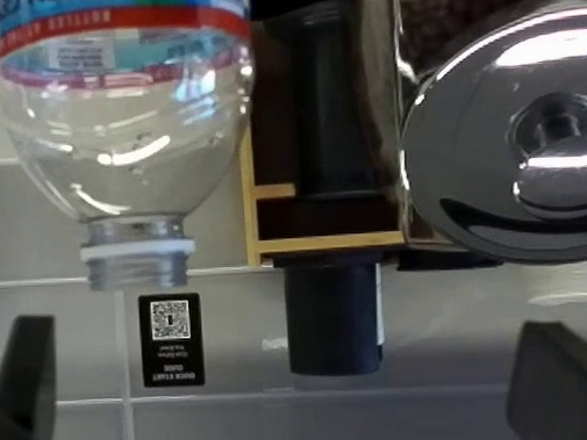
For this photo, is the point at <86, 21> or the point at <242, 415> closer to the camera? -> The point at <86, 21>, it seems.
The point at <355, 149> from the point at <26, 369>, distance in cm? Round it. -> They're about 45cm apart.
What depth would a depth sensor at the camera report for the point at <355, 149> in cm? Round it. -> The depth is 57cm.
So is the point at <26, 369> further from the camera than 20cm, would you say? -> No
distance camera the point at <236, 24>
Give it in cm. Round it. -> 20cm, roughly.
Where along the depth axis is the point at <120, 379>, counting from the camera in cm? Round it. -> It's about 67cm away.
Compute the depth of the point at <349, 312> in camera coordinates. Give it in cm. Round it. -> I'd estimate 59cm.
